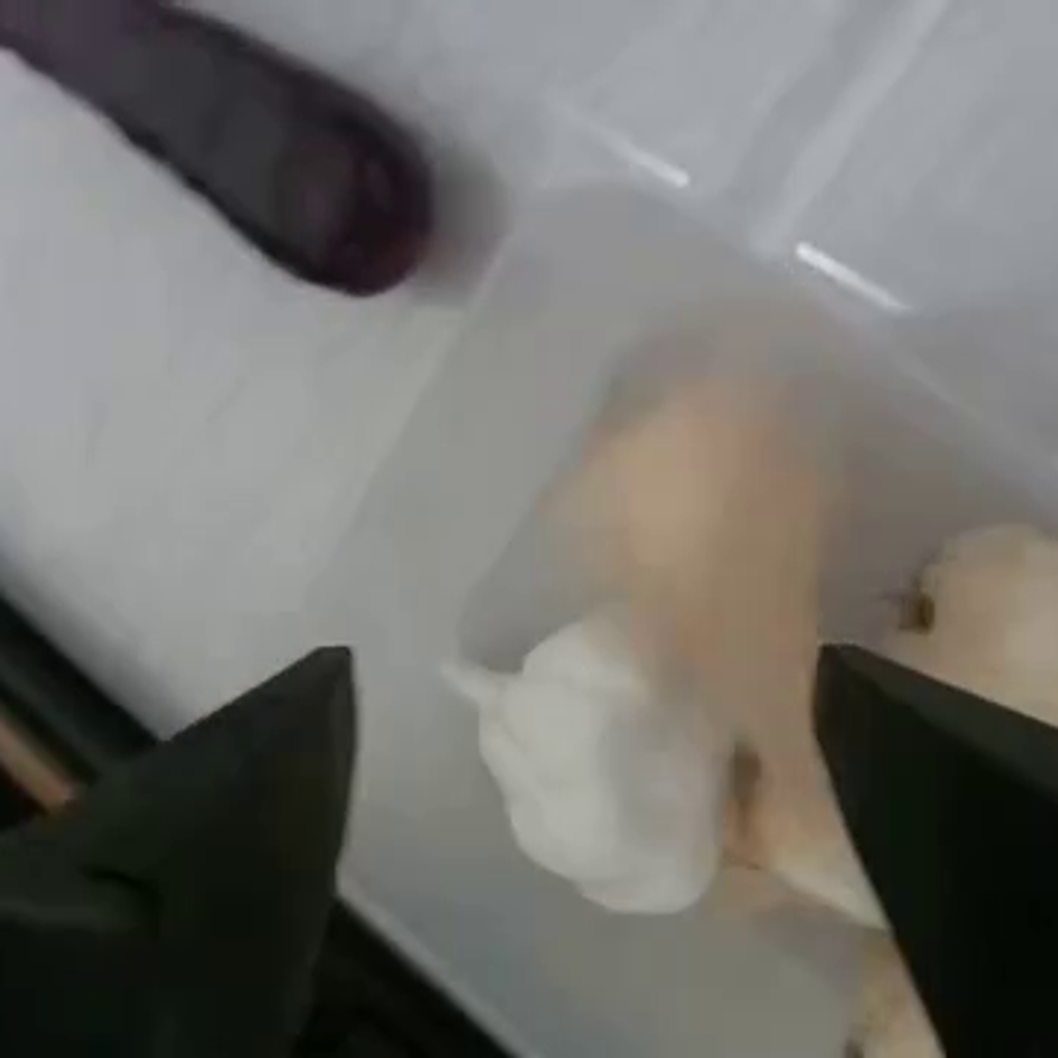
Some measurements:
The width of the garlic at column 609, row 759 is 3.9 centimetres.
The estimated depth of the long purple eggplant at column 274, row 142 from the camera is 17.8 centimetres.
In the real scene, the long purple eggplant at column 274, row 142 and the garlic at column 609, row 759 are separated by 12.9 centimetres, point to point.
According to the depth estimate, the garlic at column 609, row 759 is 16.3 centimetres from the camera.
